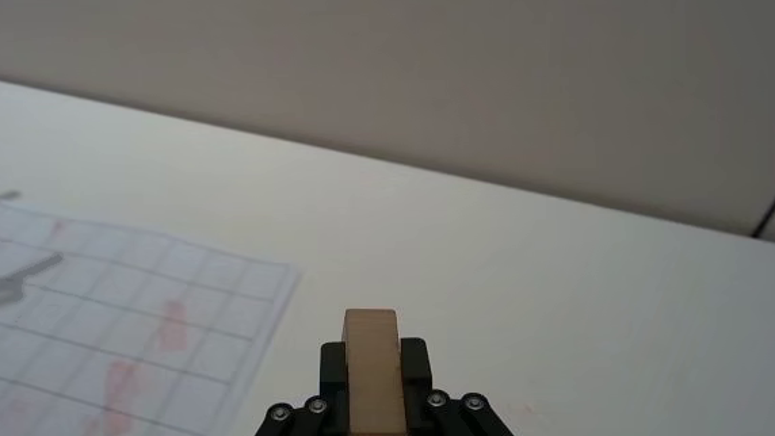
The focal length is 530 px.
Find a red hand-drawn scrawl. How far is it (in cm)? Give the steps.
Location: (121, 382)
Opposite edges: (118, 434), (125, 361)
Apparent size = sqrt((125 - 118)^2 + (434 - 361)^2) = 73 px
Physical size: about 3.8 cm
Depth = focal length * physical size / apparent size = 530 * 3.8 / 73 = 27.6 cm
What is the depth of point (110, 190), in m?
0.376
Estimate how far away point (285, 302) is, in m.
0.318
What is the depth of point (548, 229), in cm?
37.4
